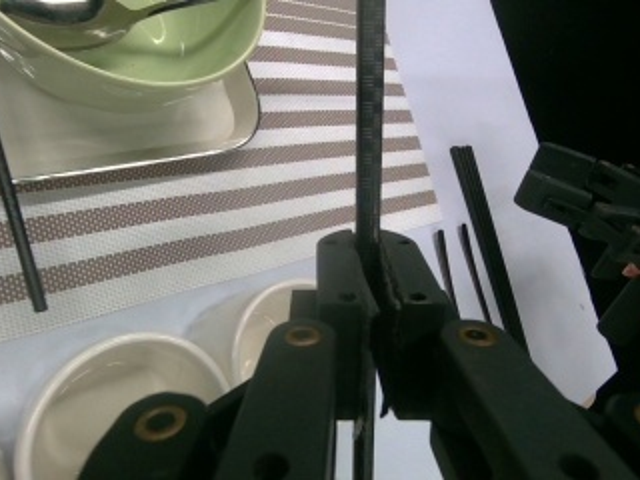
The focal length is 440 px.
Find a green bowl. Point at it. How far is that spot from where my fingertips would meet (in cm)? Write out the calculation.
Where the fingertips would meet: at (357, 268), depth ≈ 11.4 cm
Green bowl: at (183, 47), depth ≈ 22.3 cm
Ahead = object depth - fingertip depth = 22.3 - 11.4 = 10.9 cm
Right of the fingertips ≈ -8.1 cm
Down from the fingertips ≈ -10.7 cm
Straight-line distance = √(ahead² + right² + down²) = √(10.9² + (-8.1)² + (-10.7)²) = 17.3 cm
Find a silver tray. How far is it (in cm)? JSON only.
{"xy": [65, 139], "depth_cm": 19.6}
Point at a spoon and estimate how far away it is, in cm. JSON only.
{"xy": [75, 25], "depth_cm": 18.1}
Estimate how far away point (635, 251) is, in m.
0.245
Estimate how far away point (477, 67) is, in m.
0.427
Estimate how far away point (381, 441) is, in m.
0.265
